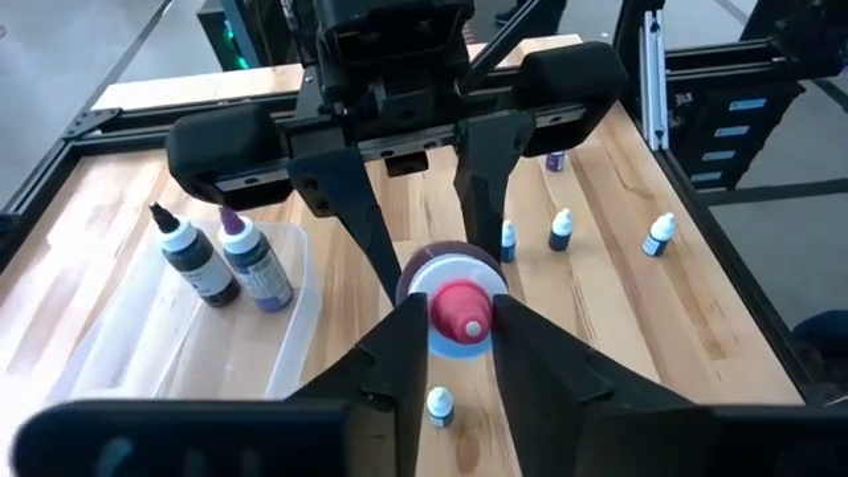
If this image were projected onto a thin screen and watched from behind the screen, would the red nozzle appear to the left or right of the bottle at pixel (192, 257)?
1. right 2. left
2.
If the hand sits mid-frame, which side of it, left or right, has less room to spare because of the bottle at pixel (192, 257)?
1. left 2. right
1.
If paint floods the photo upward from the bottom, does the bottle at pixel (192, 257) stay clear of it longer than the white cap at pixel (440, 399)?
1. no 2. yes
2.
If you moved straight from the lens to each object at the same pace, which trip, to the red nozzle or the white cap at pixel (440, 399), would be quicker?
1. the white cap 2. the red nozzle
2.
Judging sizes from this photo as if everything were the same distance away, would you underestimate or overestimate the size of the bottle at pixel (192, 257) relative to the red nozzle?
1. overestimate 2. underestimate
2.
